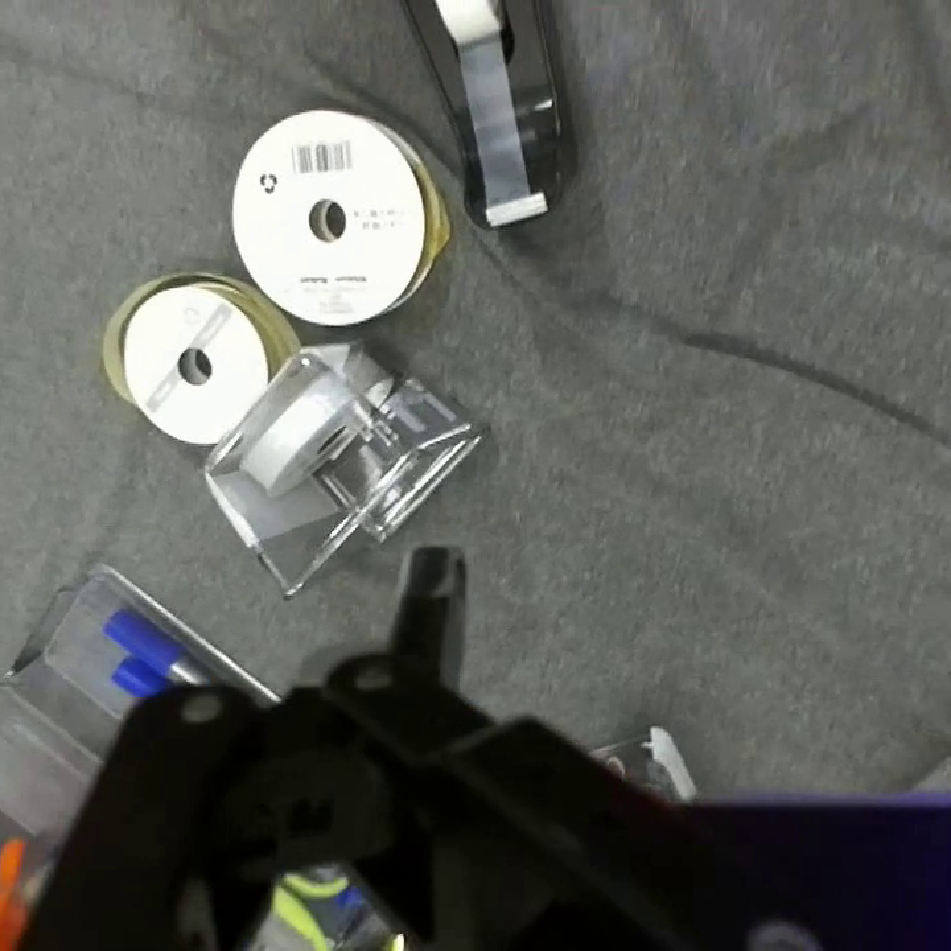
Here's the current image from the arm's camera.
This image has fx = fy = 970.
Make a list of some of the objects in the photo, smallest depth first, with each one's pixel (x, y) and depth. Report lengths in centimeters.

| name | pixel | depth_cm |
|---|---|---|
| black tape dispenser | [493, 62] | 40.6 |
| white round object | [312, 420] | 43.8 |
| clear tape dispenser | [336, 445] | 45.4 |
| white round object | [329, 214] | 49.0 |
| white round object | [194, 363] | 52.1 |
| blue pen | [135, 634] | 56.9 |

